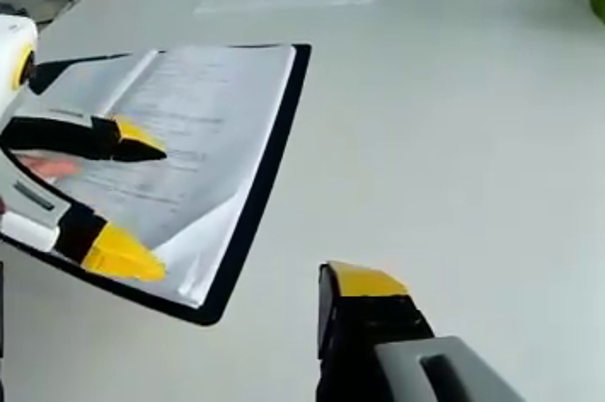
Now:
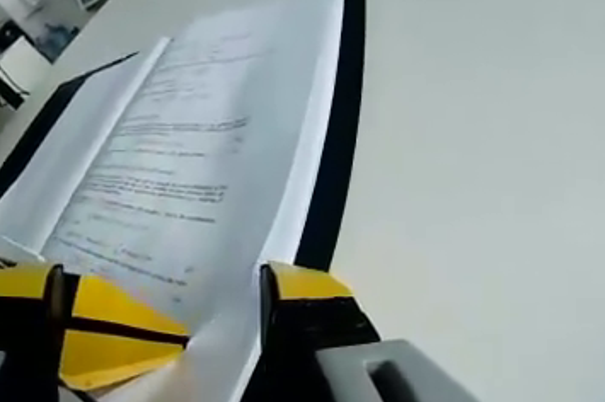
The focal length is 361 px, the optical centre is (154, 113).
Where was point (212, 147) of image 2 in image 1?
[197, 132]
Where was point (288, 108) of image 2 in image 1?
[249, 117]
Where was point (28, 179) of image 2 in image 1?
hidden
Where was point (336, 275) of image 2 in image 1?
[272, 205]
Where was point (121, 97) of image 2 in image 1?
[117, 87]
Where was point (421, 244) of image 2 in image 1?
[319, 195]
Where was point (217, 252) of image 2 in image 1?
[203, 188]
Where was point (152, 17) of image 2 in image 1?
[136, 29]
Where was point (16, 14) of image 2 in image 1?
out of view
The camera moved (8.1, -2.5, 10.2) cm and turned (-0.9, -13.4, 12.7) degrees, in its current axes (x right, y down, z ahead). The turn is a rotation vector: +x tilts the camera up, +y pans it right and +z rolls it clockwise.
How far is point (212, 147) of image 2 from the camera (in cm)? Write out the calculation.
Match in image 1: (197, 132)
Lens distortion: small
Corrected for the turn = (197, 132) rotated by (0.9, 13.4, -12.7) degrees = (289, 107)
Disparity in x = 289 - 212 = 77 px
Pixels from centre = 289 - 154 = 135 px
Depth = (focal length * move right - pixels from centre * move ahead) / disparity = (361 * 8.1 - 135 * 10.2) / 77 = (2924.1 - 1377) / 77 = 1547.1 / 77 = 20.1 cm
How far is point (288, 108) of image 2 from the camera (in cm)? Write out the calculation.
Match in image 1: (249, 117)
Lens distortion: too large to triangulate
Estimated depth ~ 18.6 cm
